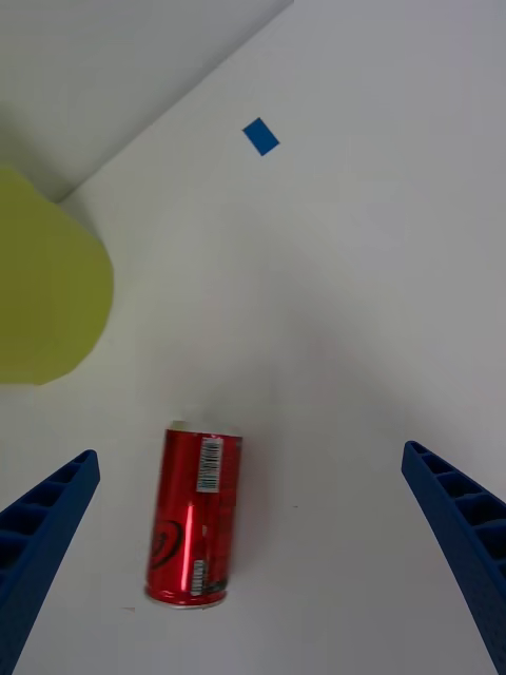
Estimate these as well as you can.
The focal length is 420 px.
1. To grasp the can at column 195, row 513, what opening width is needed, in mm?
Around 50 mm
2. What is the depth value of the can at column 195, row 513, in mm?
Around 246 mm
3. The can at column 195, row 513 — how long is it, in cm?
Around 10.0 cm
